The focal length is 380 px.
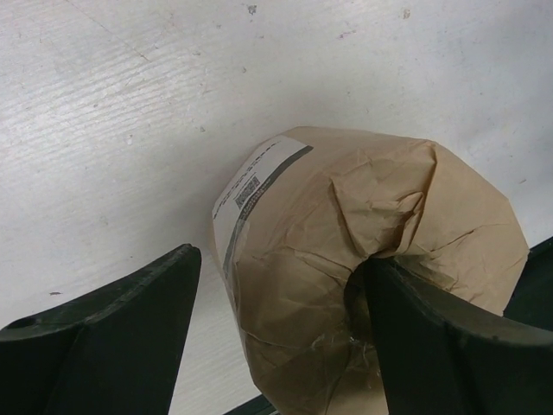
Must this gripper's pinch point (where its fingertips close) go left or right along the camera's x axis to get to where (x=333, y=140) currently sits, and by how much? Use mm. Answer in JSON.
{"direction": "right", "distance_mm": 20}

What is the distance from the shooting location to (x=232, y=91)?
20.6 cm

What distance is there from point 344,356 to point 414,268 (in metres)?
0.039

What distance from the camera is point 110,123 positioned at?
0.638ft

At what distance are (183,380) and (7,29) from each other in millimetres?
209

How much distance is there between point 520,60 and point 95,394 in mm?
298

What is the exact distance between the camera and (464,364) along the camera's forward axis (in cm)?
5.9

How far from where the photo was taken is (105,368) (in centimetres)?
7.8

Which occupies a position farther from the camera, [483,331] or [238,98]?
[238,98]

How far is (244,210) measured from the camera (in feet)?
0.482

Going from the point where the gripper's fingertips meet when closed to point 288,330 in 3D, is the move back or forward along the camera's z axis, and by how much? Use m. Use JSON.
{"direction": "back", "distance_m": 0.032}

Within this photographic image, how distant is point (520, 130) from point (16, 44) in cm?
30.6

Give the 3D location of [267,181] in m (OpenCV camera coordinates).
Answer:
(-0.003, -0.010, 0.144)

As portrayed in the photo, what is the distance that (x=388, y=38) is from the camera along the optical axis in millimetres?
220

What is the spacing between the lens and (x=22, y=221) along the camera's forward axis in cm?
19.4

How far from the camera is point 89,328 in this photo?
0.072 m

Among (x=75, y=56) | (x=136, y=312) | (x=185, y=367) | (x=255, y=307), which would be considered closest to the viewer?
(x=136, y=312)

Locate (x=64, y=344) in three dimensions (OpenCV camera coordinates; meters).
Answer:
(-0.036, 0.023, 0.065)

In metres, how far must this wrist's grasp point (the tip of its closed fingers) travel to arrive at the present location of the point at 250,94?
0.102

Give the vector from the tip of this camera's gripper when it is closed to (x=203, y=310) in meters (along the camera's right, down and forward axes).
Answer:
(-0.046, 0.044, 0.079)

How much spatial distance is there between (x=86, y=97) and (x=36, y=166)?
0.043 metres

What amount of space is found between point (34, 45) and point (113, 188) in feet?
0.245

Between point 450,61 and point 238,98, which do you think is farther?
point 450,61

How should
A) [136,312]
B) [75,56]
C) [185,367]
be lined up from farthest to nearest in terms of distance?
[185,367] > [75,56] > [136,312]

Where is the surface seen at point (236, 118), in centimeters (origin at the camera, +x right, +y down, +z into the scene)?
(-2.2, -4.9, 20.9)

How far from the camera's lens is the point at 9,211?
0.630 feet
